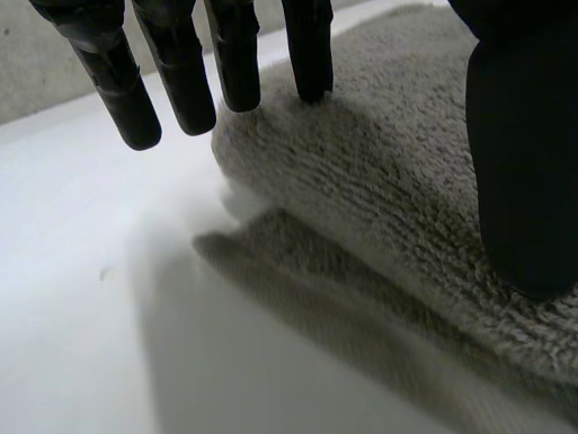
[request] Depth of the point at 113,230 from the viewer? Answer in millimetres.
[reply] Approximately 237 mm.
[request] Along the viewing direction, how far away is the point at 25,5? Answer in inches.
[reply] Depth: 22.9 in.
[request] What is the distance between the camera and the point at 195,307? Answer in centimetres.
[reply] It's roughly 18.0 cm from the lens.
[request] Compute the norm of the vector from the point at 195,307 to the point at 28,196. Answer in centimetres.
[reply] Straight line: 19.7 cm.
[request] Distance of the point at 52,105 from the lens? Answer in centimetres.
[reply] Its depth is about 63.4 cm.
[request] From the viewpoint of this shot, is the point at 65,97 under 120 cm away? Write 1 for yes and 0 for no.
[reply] 1
